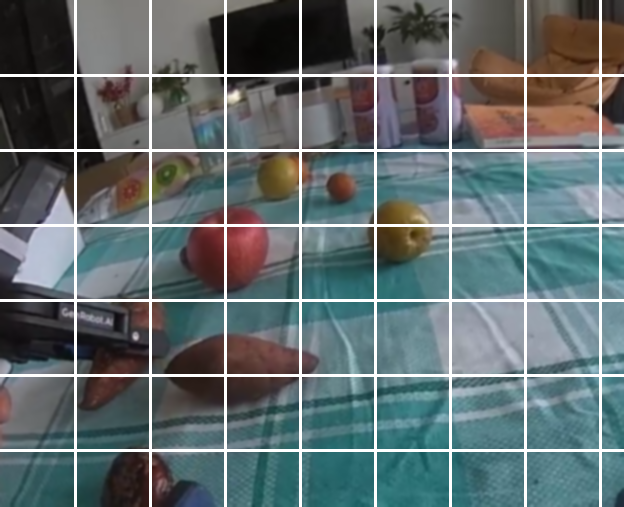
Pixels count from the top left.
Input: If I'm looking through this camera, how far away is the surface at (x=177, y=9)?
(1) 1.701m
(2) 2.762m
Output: 2
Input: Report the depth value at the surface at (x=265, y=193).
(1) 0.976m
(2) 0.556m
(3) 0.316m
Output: 2
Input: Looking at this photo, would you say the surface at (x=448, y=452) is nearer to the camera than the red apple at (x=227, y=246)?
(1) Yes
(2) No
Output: 1
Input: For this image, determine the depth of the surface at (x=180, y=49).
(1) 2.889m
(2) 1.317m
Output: 1
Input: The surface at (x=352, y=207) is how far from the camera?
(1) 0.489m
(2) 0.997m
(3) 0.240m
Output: 1
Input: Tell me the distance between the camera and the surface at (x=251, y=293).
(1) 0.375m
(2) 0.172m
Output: 1
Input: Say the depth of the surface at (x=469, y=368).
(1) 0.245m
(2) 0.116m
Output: 1
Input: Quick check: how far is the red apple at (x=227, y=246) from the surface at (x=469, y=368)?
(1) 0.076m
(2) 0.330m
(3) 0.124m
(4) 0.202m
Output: 4
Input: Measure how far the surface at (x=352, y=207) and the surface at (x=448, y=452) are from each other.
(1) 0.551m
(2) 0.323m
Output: 2
